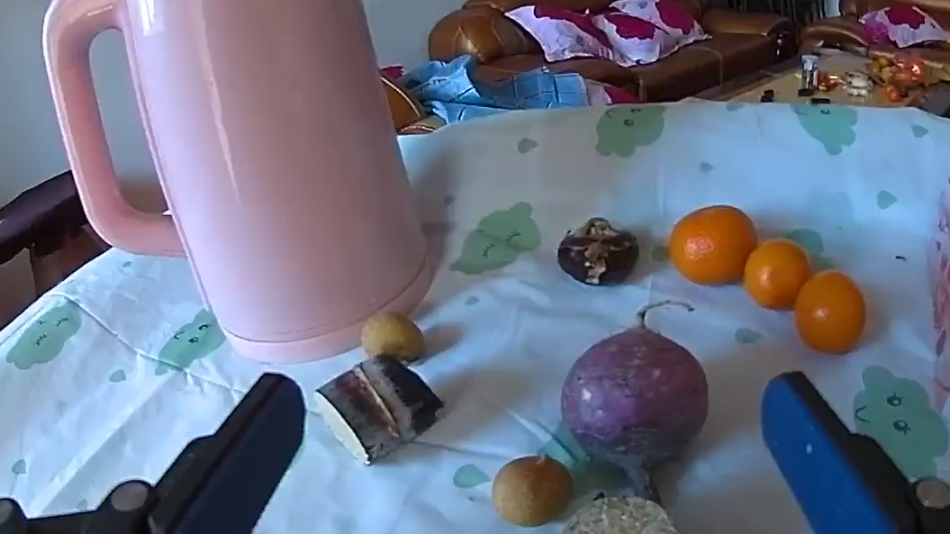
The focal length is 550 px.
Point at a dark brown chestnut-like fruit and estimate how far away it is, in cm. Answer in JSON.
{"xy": [599, 256], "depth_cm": 28.4}
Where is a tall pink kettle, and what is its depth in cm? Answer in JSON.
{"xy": [233, 4], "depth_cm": 19.9}
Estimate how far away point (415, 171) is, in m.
0.385
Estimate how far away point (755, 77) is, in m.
1.907
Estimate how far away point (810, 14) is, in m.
3.537
